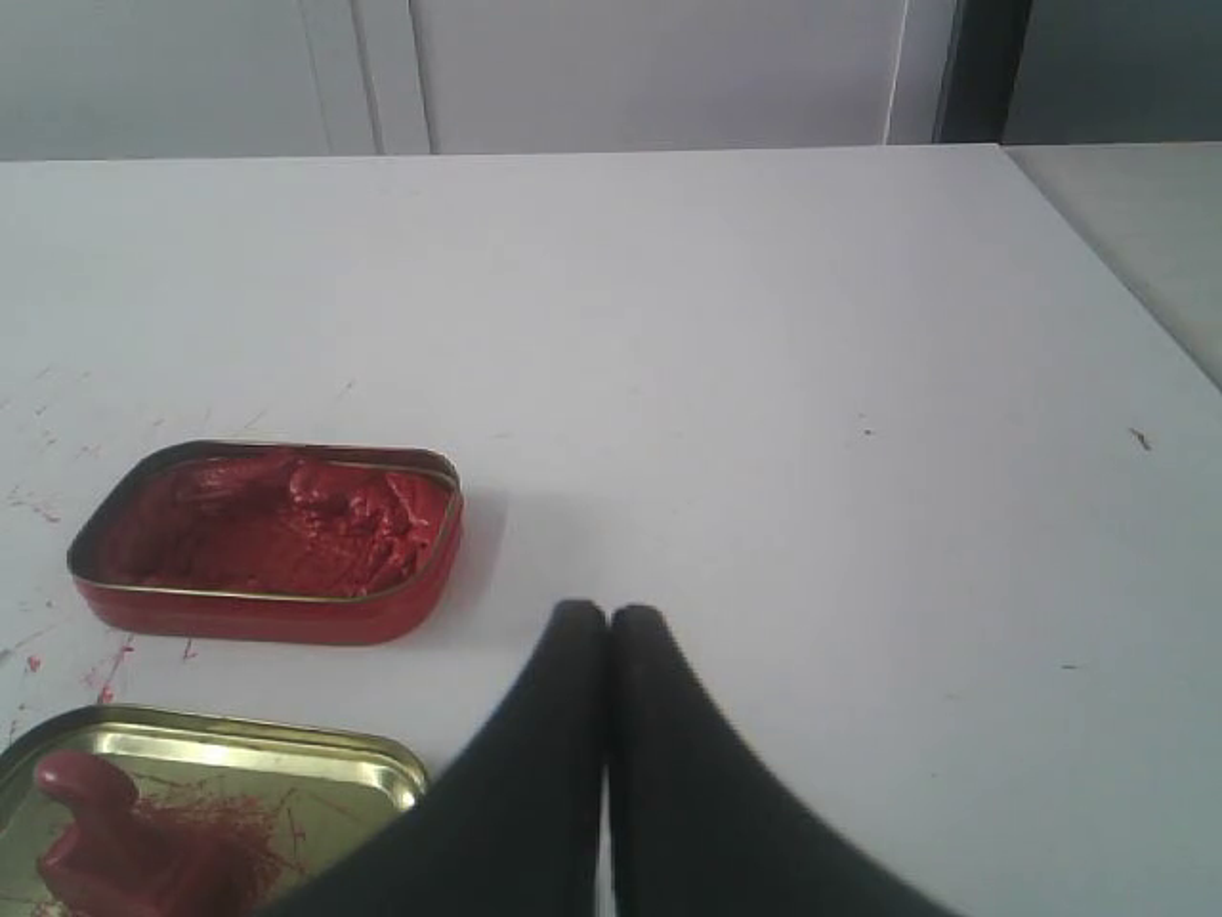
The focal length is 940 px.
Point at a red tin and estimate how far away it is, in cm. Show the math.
Position in the image: (149, 610)
Endpoints: (78, 533), (456, 550)
Size in pixels = √((456 - 78)² + (550 - 533)²) = 378 px
True size ≈ 13.4 cm
Distance = focal length × true size / size in pixels = 940 × 13.4 / 378 = 33.3 cm
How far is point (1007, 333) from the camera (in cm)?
46.2
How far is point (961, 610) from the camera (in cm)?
32.5
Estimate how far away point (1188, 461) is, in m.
0.381
